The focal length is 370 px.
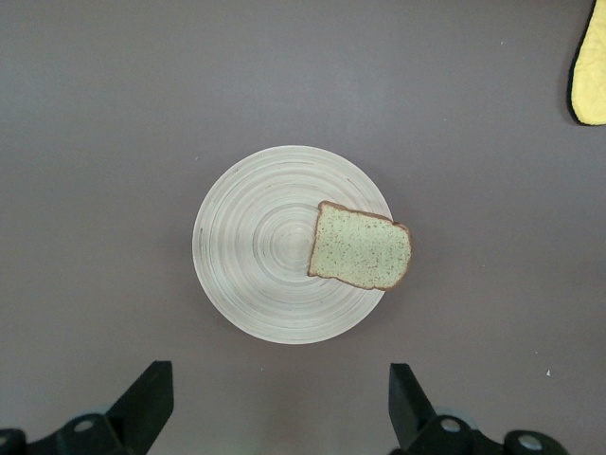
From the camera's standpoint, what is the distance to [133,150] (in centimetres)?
55.1

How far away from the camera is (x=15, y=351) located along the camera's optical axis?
614 millimetres

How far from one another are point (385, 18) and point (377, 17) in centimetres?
1.2

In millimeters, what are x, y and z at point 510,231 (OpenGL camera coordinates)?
(318, 0, -566)

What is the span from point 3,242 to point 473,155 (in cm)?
74.5

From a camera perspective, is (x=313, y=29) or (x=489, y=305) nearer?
(x=313, y=29)

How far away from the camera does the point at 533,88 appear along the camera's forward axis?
526 millimetres

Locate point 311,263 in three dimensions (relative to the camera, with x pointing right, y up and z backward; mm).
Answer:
(8, -47, -553)

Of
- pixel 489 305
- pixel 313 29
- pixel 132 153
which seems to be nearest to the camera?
pixel 313 29

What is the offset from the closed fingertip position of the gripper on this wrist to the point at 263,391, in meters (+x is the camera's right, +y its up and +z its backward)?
(-0.062, -0.211, -0.460)

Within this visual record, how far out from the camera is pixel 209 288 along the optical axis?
55.1 centimetres

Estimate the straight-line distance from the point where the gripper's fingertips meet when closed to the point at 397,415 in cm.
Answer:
5.3

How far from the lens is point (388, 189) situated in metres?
0.558

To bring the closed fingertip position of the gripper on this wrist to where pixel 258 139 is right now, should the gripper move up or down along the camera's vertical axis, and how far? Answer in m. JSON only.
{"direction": "up", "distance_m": 0.199}

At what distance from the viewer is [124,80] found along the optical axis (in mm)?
532

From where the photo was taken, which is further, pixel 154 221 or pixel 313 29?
pixel 154 221

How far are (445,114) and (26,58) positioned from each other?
2.013 ft

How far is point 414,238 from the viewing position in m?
0.572

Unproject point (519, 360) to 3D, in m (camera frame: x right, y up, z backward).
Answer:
(0.356, -0.215, -0.606)

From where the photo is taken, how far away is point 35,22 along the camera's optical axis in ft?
1.702

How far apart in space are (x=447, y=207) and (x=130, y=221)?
492 millimetres

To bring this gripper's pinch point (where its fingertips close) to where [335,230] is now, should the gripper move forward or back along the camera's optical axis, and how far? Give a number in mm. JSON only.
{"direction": "forward", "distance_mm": 369}

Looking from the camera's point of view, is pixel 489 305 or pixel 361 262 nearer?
pixel 361 262

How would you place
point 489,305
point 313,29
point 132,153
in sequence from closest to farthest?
point 313,29 → point 132,153 → point 489,305

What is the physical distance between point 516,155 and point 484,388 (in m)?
0.385

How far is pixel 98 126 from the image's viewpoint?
0.544 meters

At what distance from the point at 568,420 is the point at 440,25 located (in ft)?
2.221
